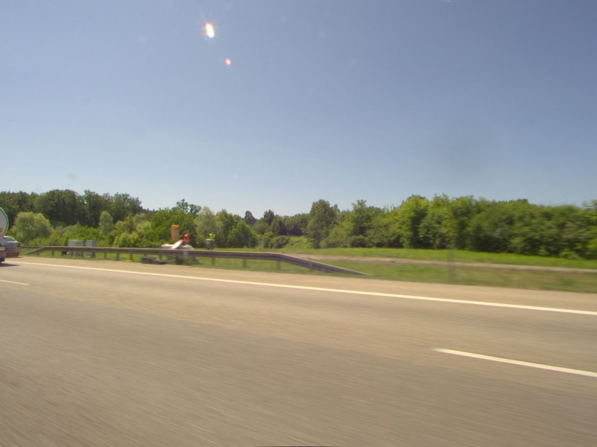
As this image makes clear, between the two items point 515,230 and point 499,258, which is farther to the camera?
point 515,230

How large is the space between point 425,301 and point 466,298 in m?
1.19

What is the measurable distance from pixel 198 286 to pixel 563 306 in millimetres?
8913

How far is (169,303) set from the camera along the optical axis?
26.0 feet

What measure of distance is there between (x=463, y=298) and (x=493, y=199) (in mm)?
32411

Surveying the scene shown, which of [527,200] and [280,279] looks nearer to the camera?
[280,279]

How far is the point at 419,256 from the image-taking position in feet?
80.1

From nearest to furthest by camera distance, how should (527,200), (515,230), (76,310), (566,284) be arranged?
(76,310) → (566,284) → (515,230) → (527,200)

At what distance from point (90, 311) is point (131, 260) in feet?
47.8

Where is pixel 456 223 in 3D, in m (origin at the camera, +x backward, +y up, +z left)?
(-29.94, 0.02, -12.89)

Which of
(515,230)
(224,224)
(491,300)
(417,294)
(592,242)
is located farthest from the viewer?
(224,224)

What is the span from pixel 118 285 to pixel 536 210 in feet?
95.3

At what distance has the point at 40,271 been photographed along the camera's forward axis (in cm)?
1439

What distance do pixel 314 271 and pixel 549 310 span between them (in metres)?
8.12

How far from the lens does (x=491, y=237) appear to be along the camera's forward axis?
28859 mm

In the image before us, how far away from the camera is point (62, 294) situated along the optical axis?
8.93 m

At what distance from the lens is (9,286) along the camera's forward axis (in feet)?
33.9

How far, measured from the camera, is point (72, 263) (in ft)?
60.7

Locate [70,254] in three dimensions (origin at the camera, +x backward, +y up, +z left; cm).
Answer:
(-2468, -200, 1540)

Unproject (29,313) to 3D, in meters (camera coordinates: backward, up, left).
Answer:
(-6.88, -1.63, 5.08)

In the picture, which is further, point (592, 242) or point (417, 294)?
point (592, 242)

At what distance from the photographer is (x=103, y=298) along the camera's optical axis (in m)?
8.49

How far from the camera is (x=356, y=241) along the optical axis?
4579cm
